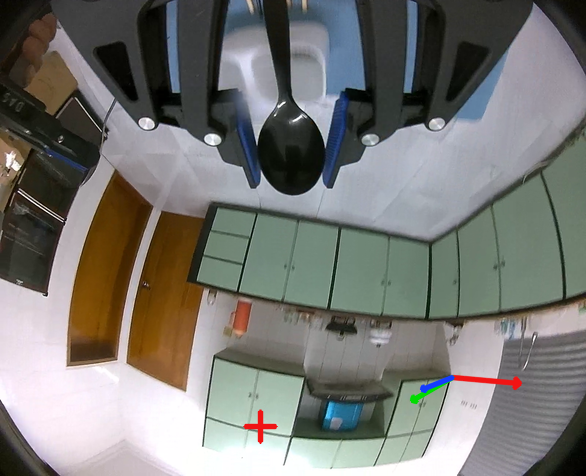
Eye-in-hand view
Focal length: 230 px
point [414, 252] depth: 6 feet
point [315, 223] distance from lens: 6 feet
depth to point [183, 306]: 7 feet
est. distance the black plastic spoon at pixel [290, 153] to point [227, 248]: 6 feet
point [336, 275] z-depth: 6 feet
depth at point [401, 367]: 7 feet
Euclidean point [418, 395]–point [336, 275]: 5 feet
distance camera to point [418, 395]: 5 feet
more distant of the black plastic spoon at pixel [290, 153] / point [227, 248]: Point [227, 248]
